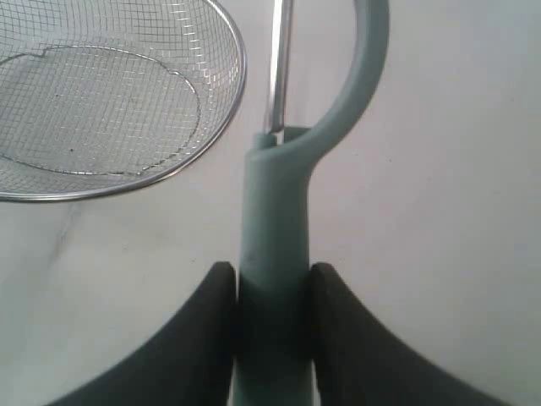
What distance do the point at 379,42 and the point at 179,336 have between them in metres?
0.096

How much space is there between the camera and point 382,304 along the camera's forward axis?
29.2 centimetres

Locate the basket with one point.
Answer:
[233, 93]

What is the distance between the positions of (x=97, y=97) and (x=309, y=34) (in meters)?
0.201

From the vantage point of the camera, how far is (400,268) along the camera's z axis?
30.0 centimetres

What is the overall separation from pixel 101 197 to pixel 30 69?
0.194m

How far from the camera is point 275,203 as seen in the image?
0.105 meters

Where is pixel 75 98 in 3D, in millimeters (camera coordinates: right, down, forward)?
(-174, -79, 377)

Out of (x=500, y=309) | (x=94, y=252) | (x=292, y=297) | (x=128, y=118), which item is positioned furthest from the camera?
(x=128, y=118)

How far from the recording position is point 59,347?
299mm

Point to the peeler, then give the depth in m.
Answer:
(275, 228), 0.104 m

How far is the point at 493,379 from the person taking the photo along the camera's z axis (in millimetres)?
269

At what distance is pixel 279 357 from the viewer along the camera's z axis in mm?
100

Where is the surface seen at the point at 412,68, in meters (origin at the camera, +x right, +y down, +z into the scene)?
(0.124, -0.101, 0.363)

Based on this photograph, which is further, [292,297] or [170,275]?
[170,275]

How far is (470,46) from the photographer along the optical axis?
0.367 m

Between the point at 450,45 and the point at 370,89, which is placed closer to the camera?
the point at 370,89

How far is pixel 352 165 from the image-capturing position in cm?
33.3

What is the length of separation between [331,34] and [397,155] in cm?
13.3
